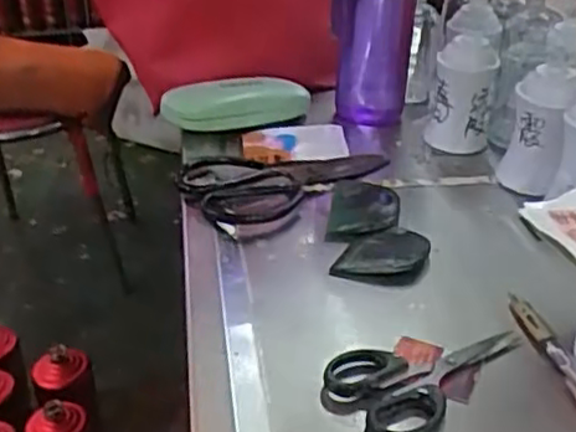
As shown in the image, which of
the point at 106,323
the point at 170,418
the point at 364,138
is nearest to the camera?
the point at 364,138

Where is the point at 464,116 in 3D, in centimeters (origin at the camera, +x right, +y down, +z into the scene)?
(16.5, -9.4, 72.7)

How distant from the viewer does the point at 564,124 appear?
60.5 cm

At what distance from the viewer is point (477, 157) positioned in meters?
0.722

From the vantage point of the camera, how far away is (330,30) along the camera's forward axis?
814 mm

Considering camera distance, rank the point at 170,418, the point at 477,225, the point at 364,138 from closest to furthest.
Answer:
1. the point at 477,225
2. the point at 364,138
3. the point at 170,418

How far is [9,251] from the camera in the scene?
177.3 centimetres

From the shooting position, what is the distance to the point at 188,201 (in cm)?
61.8

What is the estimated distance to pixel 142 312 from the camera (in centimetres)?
151.3

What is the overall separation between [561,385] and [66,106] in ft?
3.641

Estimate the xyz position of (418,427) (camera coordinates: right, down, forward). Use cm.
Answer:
(7.1, 11.6, 42.3)

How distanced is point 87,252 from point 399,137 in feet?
3.776

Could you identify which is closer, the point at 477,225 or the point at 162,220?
the point at 477,225

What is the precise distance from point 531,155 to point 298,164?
0.197 metres

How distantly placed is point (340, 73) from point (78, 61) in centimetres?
82.9

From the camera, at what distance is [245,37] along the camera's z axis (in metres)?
0.831

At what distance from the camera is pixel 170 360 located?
1.410 meters

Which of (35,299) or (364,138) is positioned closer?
(364,138)

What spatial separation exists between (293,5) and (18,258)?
1.178m

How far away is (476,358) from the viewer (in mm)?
474

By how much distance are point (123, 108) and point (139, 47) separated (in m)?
1.337

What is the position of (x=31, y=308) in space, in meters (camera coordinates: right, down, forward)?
(-0.544, 0.196, 1.606)

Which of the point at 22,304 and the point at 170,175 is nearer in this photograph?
the point at 22,304
